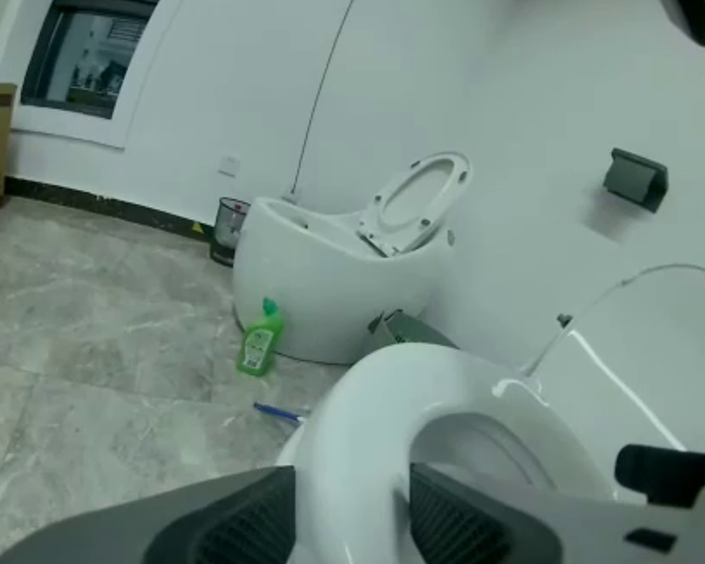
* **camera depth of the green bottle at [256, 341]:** 63.5 cm
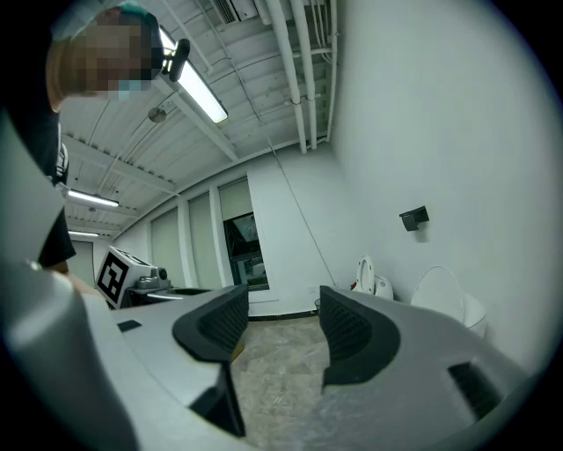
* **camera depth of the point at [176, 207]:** 278.9 cm
